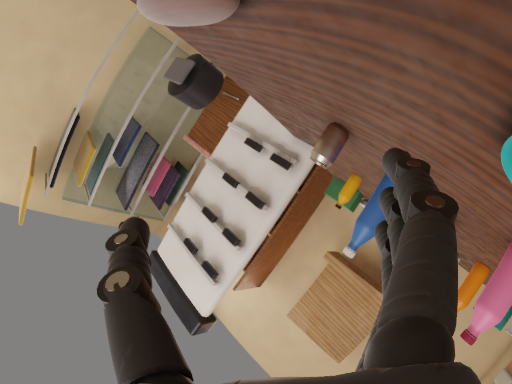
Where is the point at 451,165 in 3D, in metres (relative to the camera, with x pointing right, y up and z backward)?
(0.303, 0.041, -0.309)

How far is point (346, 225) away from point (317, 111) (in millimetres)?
2075

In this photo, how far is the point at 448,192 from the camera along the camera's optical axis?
41.1 cm

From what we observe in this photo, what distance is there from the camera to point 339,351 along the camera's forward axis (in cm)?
197.8

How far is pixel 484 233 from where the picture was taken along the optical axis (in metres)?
0.424

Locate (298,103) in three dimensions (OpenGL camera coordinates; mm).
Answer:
(102, 212, -575)

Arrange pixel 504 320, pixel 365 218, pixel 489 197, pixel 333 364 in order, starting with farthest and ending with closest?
pixel 333 364 → pixel 504 320 → pixel 365 218 → pixel 489 197

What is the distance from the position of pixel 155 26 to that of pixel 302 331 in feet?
12.265

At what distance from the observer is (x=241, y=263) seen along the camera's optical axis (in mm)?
1125

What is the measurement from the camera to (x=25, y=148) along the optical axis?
194.9 centimetres

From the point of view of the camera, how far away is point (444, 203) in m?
0.065

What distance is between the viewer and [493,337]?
1.290 metres

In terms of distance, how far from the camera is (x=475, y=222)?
42.0cm

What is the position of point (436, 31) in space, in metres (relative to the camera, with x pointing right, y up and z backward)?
(0.136, 0.121, -0.129)

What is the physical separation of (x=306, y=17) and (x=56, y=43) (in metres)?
2.837

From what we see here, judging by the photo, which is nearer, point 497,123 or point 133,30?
point 497,123

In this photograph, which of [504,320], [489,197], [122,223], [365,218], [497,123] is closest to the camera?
[122,223]

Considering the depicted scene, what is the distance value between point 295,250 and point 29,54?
11.528 ft

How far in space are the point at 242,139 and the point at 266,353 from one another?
245.9 centimetres

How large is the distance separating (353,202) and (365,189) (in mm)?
248

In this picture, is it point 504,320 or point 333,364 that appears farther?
point 333,364

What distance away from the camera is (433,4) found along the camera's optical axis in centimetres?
10.8

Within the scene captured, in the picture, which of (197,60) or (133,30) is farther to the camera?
(133,30)
